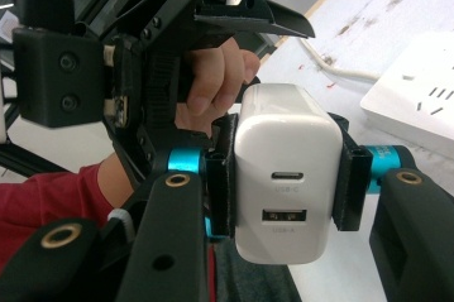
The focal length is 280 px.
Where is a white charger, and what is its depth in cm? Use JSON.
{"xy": [287, 135], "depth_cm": 8.4}
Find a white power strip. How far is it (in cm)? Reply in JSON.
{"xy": [444, 100], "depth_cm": 18.7}
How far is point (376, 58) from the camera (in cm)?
31.0
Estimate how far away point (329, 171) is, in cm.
8.8
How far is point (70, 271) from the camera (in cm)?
4.9
